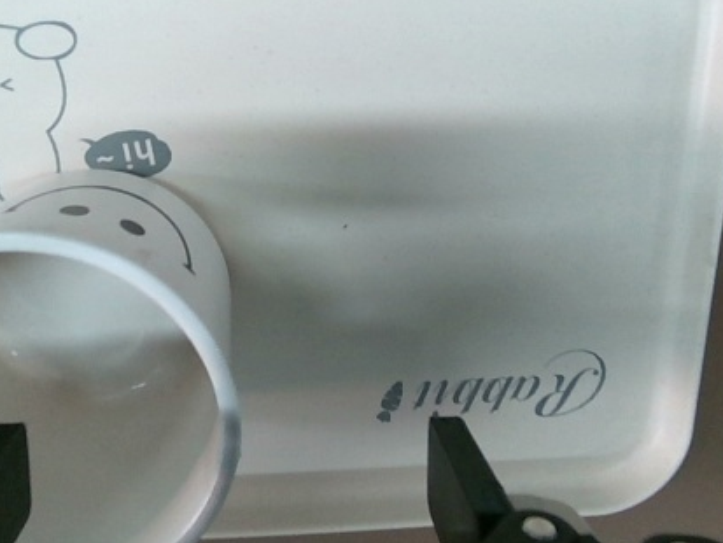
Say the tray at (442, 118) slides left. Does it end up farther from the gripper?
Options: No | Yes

No

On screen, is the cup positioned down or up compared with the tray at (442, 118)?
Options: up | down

down

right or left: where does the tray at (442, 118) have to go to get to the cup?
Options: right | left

left

